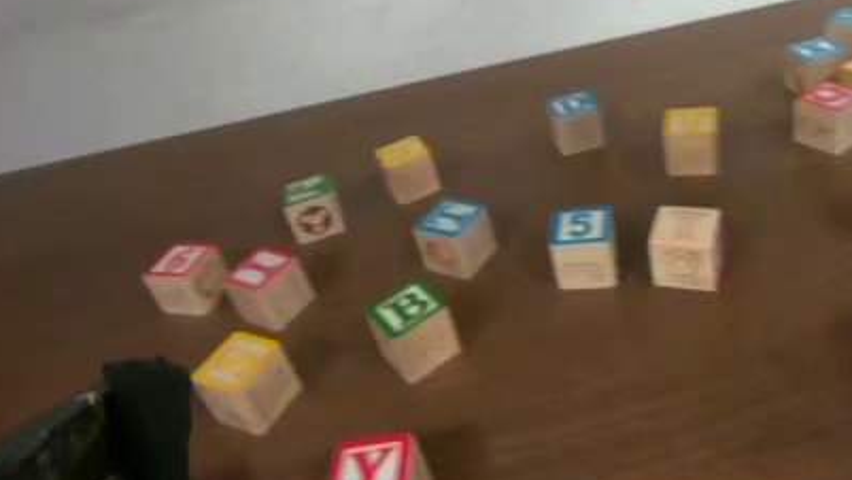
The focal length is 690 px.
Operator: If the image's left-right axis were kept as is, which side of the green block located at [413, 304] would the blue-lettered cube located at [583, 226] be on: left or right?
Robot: right
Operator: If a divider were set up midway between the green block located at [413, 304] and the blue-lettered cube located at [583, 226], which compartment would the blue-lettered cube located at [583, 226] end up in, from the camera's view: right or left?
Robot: right
